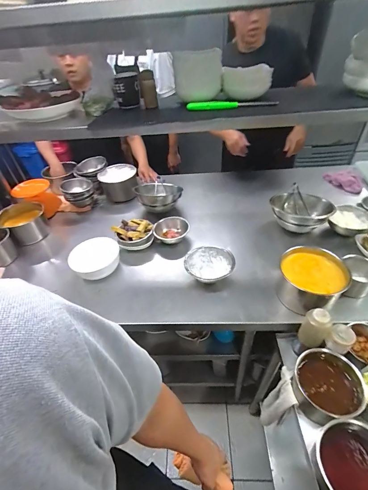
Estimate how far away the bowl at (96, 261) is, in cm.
96.1
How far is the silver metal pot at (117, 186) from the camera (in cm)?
136.6
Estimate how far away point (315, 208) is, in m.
1.003
